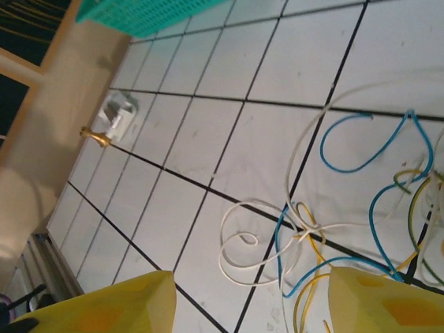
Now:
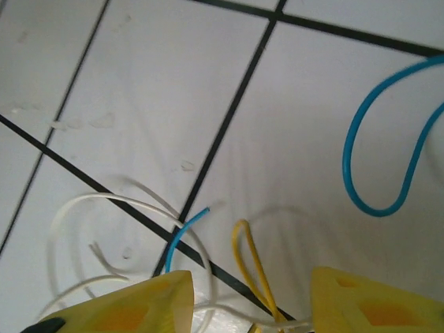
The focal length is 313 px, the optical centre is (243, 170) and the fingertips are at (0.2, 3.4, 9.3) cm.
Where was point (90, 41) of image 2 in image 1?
[231, 132]
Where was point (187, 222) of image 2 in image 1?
[284, 211]
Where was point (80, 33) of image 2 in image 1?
[226, 129]
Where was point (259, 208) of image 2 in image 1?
[315, 200]
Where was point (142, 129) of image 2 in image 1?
[260, 172]
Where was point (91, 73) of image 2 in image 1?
[232, 148]
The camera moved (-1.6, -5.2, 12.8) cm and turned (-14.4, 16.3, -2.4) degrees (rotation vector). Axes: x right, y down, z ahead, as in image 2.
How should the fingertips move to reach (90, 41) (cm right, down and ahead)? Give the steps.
Match in image 1: (231, 132)
Lens distortion: too large to triangulate
Depth ≈ 16.8 cm
Right of the camera = (x − centre x) × depth / focal length = (90 − 243) × 16.8 / 313 = -8.2 cm
Down from the camera = (y − centre y) × depth / focal length = (41 − 170) × 16.8 / 313 = -6.9 cm
Offset = (right, down, depth) − fingertips = (-8.2, -6.9, 16.8) − (0.2, 3.4, 9.3) = (-8.4, -10.3, 7.5) cm
Between the fingers? no
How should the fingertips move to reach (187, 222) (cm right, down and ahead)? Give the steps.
Match in image 1: (284, 211)
Lens distortion: small
With the camera's turn undone = (284, 211) rotated by (14.4, -16.3, 2.4) degrees = (194, 131)
Shift in y = 131 − 222 = -91 px
Pixels from centre = 131 − 170 = -39 px
Depth = (focal length × move down − pixels from centre × move ahead) / shift = (313 × (-5.2) − (-39) × 12.8) / (-91) = (-1627.6 − (-499.2)) / (-91) = -1128.4 / (-91) = 12.4 cm
Right of the camera = (x − centre x) × depth / focal length = (187 − 243) × 12.4 / 313 = -2.2 cm
Down from the camera = (y − centre y) × depth / focal length = (222 − 170) × 12.4 / 313 = 2.1 cm
Offset = (right, down, depth) − fingertips = (-2.2, 2.1, 12.4) − (0.2, 3.4, 9.3) = (-2.4, -1.3, 3.1) cm
Between the fingers? no
